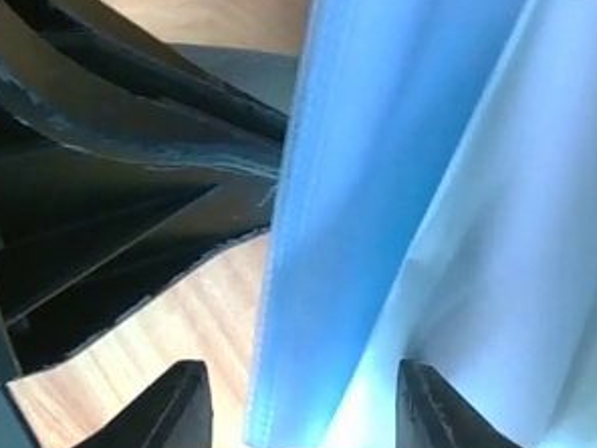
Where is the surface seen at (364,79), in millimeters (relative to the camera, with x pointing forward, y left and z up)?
(142, -11, 23)

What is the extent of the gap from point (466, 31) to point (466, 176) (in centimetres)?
2.4

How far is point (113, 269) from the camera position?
0.586ft

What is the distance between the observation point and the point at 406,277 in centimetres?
15.4

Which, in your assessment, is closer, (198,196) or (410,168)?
(410,168)

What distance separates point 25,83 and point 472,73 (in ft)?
0.234

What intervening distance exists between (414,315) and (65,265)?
2.53 inches

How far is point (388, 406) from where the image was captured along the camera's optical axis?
0.162 m

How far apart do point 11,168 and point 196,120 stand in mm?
34

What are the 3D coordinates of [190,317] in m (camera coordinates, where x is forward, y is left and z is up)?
(0.260, 0.032, -0.029)

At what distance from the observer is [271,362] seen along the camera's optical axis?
6.33 inches

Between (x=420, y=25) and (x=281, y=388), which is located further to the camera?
(x=281, y=388)

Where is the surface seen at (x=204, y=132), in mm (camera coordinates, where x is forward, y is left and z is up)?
(158, 17, 16)

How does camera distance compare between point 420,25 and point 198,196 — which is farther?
point 198,196

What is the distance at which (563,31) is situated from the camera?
5.51 inches

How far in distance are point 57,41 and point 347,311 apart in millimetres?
68

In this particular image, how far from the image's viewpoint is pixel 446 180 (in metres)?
0.149

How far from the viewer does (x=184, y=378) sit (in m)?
0.129

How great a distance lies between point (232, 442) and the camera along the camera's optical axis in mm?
257

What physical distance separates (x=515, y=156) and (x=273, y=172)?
50 mm

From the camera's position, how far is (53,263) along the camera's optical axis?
6.21 inches
